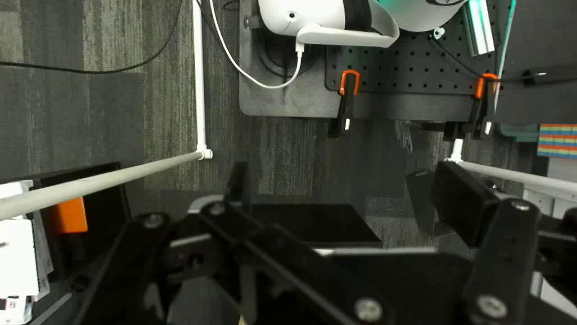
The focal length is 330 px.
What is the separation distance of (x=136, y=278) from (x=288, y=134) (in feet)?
4.492

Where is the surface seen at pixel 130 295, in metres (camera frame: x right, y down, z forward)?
(-0.036, 0.030, 0.075)

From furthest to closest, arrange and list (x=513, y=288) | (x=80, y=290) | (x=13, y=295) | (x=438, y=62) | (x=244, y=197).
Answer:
(x=80, y=290)
(x=13, y=295)
(x=438, y=62)
(x=244, y=197)
(x=513, y=288)

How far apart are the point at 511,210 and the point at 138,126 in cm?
148.0

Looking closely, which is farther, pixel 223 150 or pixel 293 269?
pixel 223 150

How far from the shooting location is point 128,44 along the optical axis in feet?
4.492

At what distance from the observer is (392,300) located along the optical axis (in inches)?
2.94

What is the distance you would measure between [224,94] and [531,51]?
43.93 inches

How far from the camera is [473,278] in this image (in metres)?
0.074

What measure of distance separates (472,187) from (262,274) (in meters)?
0.092

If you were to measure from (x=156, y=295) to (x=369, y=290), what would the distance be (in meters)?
0.048

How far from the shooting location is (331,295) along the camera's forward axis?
6.9 cm

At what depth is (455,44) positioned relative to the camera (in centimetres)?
54.5

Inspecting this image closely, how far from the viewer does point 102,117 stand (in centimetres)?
139.6

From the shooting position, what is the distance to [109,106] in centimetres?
139.2

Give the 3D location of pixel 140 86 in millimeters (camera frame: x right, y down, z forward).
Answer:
(-625, -321, 1384)

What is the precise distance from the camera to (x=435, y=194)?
16.1 cm

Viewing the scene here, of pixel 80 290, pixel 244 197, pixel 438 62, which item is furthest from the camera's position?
pixel 80 290

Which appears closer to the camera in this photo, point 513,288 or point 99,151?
point 513,288

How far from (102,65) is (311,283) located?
158.3cm

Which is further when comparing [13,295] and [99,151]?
[99,151]

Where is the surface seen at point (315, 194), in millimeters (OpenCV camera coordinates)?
(113, 136, 1466)

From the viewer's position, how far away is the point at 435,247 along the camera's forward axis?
152.1cm
